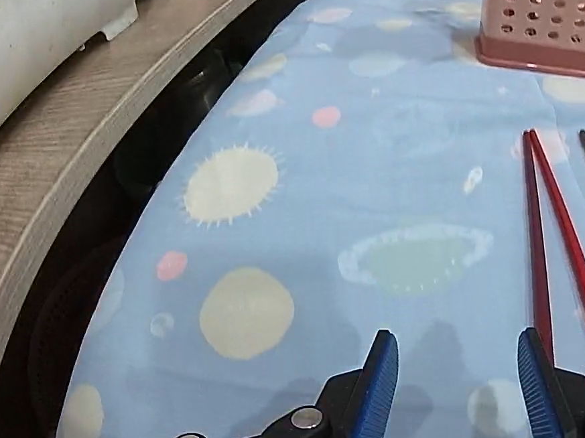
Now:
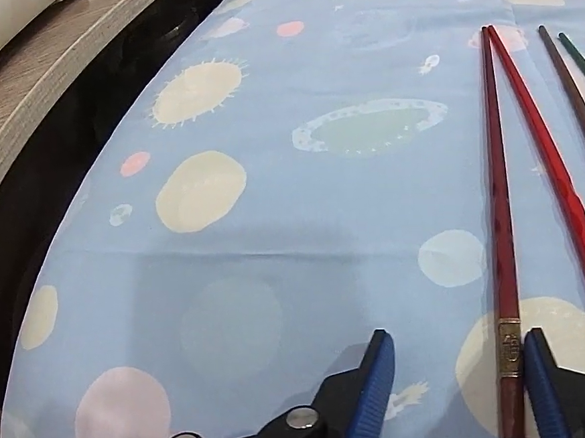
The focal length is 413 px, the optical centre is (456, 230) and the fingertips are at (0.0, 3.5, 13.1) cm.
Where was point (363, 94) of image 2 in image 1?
[408, 214]
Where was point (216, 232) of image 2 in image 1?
[266, 363]
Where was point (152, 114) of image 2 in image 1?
[184, 204]
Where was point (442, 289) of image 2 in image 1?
out of view
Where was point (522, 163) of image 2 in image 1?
[564, 305]
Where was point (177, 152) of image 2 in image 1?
[217, 261]
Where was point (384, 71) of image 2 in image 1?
[428, 186]
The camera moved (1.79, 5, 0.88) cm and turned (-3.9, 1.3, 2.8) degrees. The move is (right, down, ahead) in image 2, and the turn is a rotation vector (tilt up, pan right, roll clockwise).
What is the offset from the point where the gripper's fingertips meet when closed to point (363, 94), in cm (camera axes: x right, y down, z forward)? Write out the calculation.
Same point in image 1: (408, 214)
Lens distortion: too large to triangulate
Estimated depth ≈ 20.4 cm
Right of the camera ≈ -4.9 cm
Down from the camera ≈ -7.2 cm
From the fingertips = (right, down, depth) − fingertips = (-4.9, -7.2, 20.4) − (0.0, 3.5, 13.1) = (-4.9, -10.7, 7.3) cm
Between the fingers? no
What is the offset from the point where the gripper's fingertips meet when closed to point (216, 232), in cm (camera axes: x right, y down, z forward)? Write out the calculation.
Same point in image 1: (266, 363)
Lens distortion: too large to triangulate
Estimated depth ≈ 15.0 cm
Right of the camera ≈ -9.9 cm
Down from the camera ≈ 0.0 cm
From the fingertips = (right, down, depth) − fingertips = (-9.9, 0.0, 15.0) − (0.0, 3.5, 13.1) = (-9.9, -3.5, 1.9) cm
Between the fingers? no
